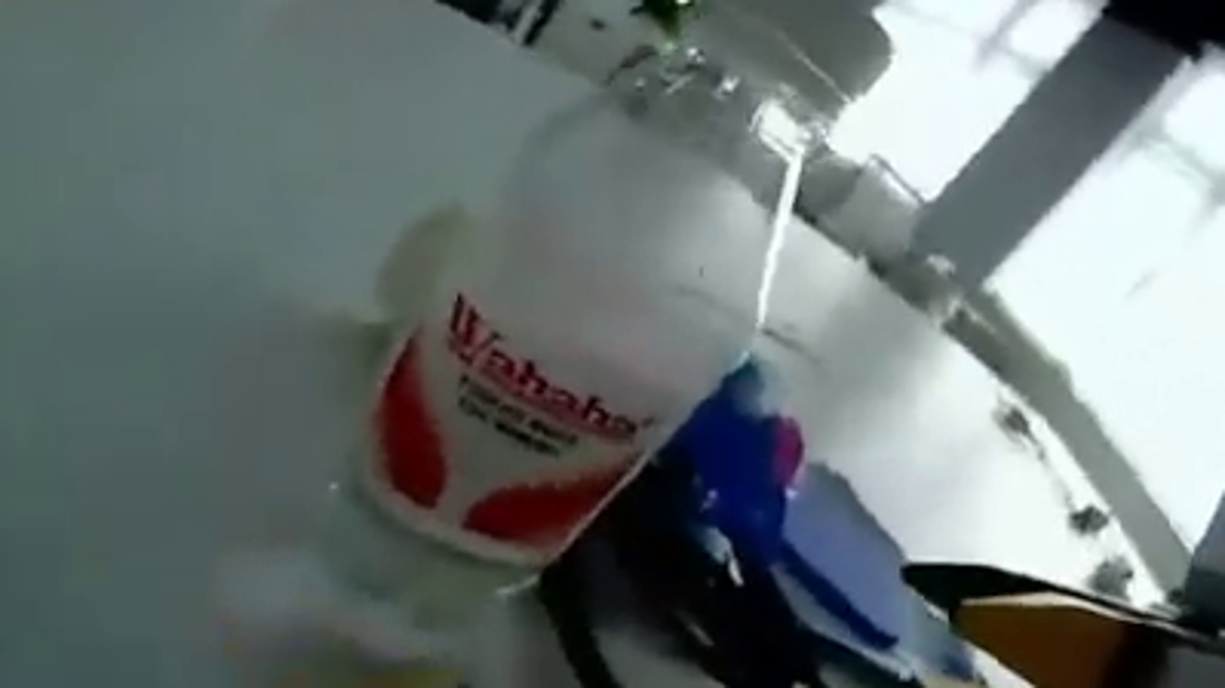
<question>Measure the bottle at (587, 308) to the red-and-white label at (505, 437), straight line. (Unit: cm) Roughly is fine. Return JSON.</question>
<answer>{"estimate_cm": 3}</answer>
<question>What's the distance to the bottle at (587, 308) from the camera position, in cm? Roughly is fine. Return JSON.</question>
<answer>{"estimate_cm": 10}</answer>
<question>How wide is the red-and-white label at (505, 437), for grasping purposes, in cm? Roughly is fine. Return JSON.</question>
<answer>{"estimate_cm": 5}</answer>
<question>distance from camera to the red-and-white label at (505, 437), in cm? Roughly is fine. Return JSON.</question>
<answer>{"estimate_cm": 11}</answer>
